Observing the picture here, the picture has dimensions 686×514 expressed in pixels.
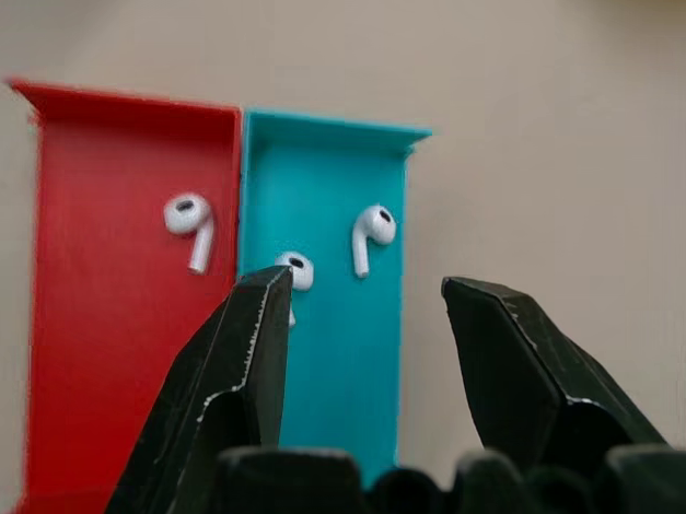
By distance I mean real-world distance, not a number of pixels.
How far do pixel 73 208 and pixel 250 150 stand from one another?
0.228ft

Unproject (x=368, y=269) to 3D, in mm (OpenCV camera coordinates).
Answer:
(11, 5, 188)

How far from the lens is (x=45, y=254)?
0.517 feet

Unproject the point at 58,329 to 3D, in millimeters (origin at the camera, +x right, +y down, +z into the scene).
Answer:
(-106, 27, 159)

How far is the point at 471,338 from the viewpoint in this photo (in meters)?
0.088

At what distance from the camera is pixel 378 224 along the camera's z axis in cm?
18.2

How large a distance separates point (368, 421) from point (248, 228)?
97mm

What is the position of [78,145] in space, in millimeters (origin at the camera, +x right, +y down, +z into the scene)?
(-99, -42, 159)

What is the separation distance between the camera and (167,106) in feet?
0.470

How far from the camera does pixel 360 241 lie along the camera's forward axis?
0.603 ft

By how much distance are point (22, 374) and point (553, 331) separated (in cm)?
18.0

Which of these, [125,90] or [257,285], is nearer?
[257,285]

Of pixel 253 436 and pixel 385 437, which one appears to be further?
pixel 385 437

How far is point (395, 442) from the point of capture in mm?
186

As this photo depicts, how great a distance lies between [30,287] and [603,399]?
182 mm

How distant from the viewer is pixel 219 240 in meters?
0.172

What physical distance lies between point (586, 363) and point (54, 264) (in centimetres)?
17.2

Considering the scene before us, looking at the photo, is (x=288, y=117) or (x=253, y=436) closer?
(x=253, y=436)

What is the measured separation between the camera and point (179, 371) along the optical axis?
0.212ft

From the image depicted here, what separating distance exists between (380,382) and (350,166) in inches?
3.72

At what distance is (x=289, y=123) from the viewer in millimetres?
158
